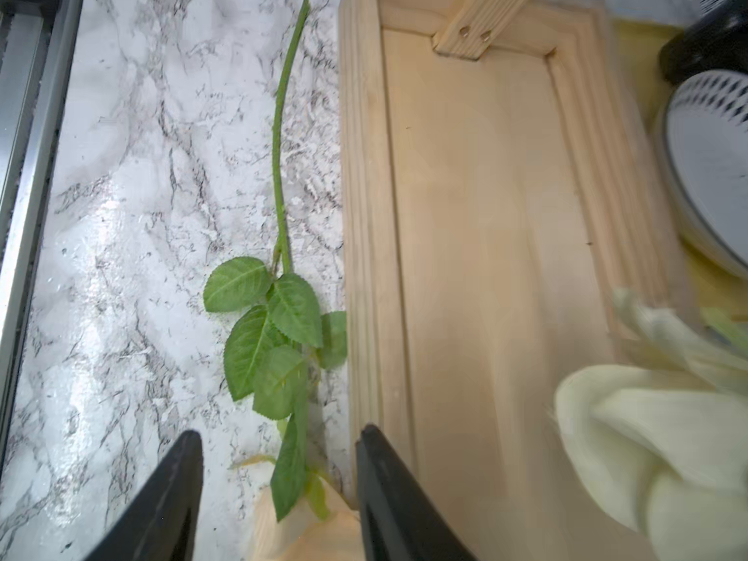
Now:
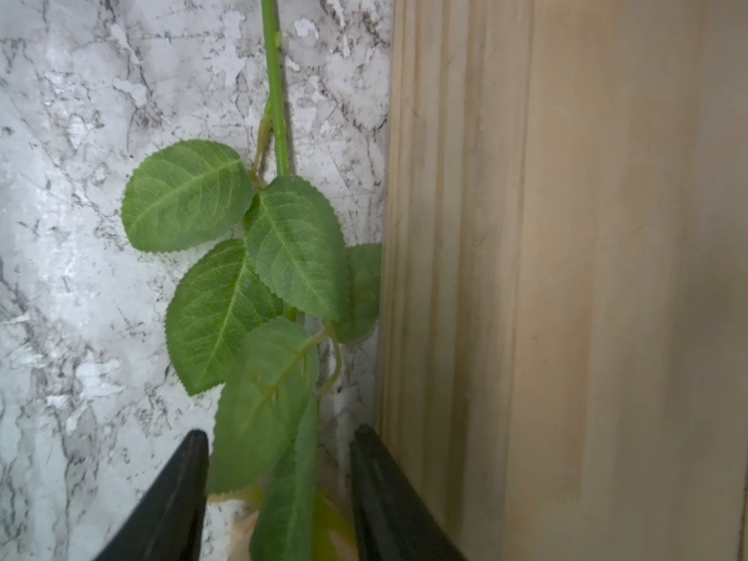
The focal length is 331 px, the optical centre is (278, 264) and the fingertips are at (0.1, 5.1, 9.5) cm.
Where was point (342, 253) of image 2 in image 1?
[319, 312]
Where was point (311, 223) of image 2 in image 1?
[302, 296]
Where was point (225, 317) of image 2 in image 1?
[256, 349]
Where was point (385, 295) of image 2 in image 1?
[349, 340]
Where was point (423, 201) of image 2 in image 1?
[358, 283]
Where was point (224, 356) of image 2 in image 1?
[254, 373]
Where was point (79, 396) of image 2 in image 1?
[170, 399]
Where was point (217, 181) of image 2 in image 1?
[253, 275]
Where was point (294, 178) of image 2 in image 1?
[292, 274]
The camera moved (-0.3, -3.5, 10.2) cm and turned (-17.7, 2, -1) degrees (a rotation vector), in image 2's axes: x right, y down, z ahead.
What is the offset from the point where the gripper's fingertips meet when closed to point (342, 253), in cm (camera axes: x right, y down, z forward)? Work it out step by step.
Same point in image 1: (319, 312)
Lens distortion: small, but non-square pixels can throw off triangulation
Depth ≈ 11.7 cm
Right of the camera = (x − centre x) × depth / focal length = (342 − 278) × 11.7 / 331 = 2.3 cm
Down from the camera = (y − centre y) × depth / focal length = (253 − 264) × 11.7 / 331 = -0.4 cm
From the fingertips = (right, down, depth) − fingertips = (2.3, -0.4, 11.7) − (0.1, 5.1, 9.5) = (2.2, -5.5, 2.2) cm
Between the fingers? no
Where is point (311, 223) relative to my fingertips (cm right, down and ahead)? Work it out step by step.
Same point in image 1: (302, 296)
Lens distortion: small, but non-square pixels can throw off triangulation
Depth ≈ 11.6 cm
Right of the camera = (x − centre x) × depth / focal length = (311 − 278) × 11.6 / 331 = 1.2 cm
Down from the camera = (y − centre y) × depth / focal length = (223 − 264) × 11.6 / 331 = -1.4 cm
From the fingertips = (right, down, depth) − fingertips = (1.2, -1.4, 11.6) − (0.1, 5.1, 9.5) = (1.1, -6.5, 2.1) cm
Between the fingers? no
